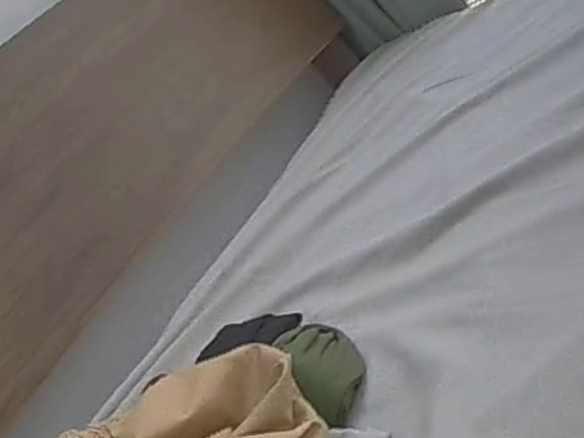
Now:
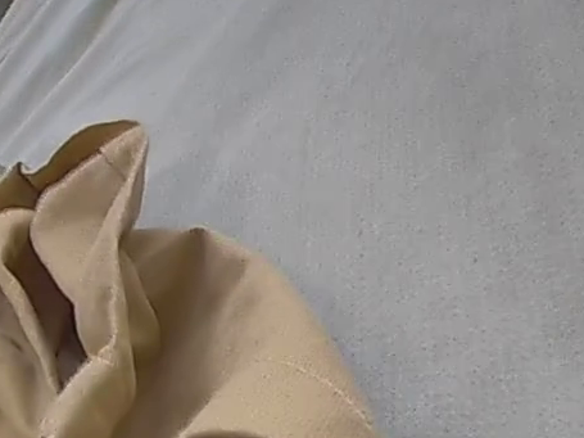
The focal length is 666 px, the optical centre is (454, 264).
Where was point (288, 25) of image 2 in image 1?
out of view
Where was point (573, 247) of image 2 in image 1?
out of view
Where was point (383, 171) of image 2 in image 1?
out of view
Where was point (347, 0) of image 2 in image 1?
out of view
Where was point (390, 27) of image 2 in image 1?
out of view
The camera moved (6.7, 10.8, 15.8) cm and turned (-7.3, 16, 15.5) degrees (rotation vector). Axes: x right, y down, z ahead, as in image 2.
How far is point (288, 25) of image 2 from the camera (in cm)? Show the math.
Same point in image 1: out of view, so can't triangulate
Depth by eye: about 26.5 cm
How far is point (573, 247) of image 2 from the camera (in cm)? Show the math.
Same point in image 1: out of view, so can't triangulate
Depth by eye: about 14.0 cm
